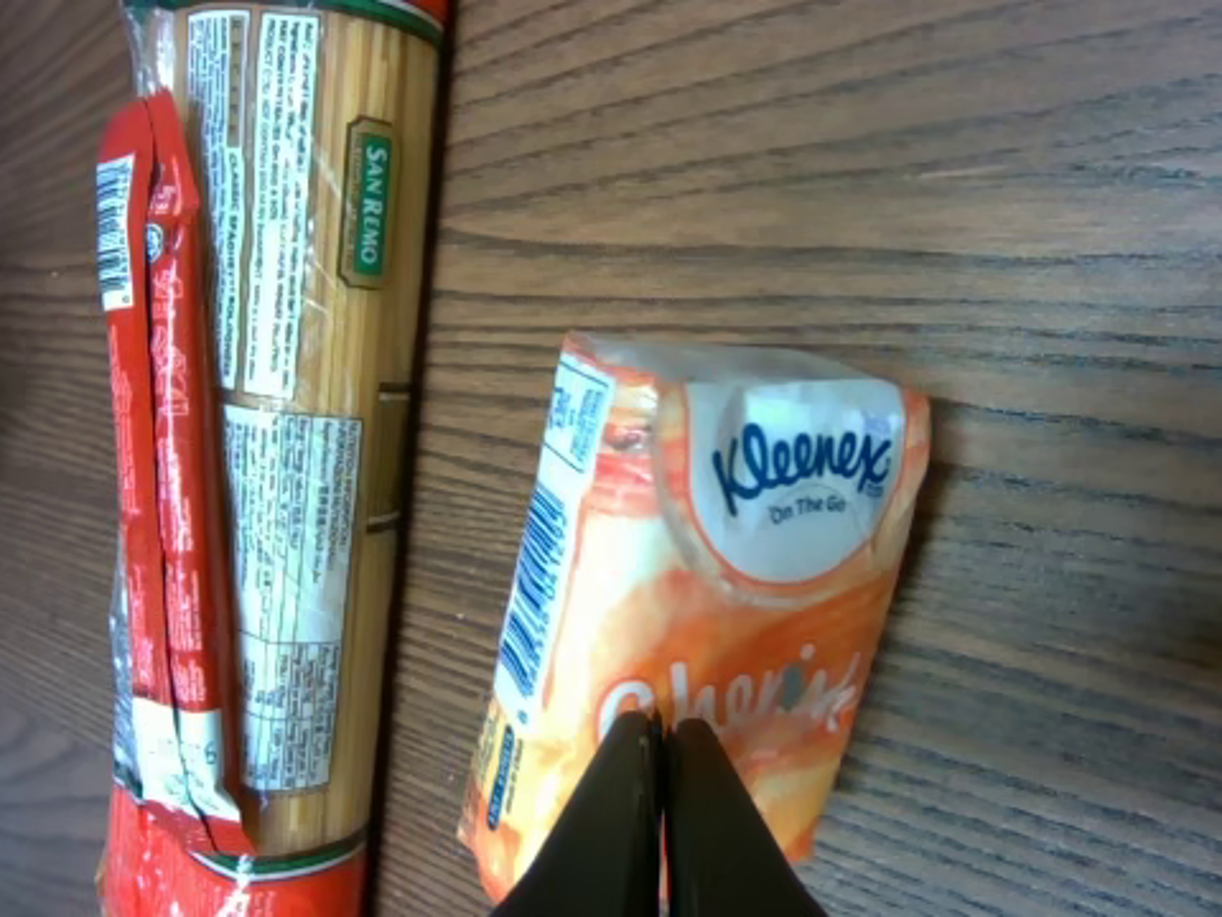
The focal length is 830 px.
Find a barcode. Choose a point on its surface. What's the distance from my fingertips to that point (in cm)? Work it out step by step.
Where the fingertips would meet: at (668, 758), depth ≈ 9.5 cm
Barcode: at (113, 174), depth ≈ 17.2 cm
Ahead = object depth - fingertip depth = 17.2 - 9.5 = 7.7 cm
Right of the fingertips ≈ -11.7 cm
Down from the fingertips ≈ -9.4 cm
Total distance = √(ahead² + right² + down²) = √(7.7² + (-11.7)² + (-9.4)²) = 16.9 cm
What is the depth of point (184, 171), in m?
0.165
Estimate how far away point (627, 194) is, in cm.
15.6
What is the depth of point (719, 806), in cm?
7.0
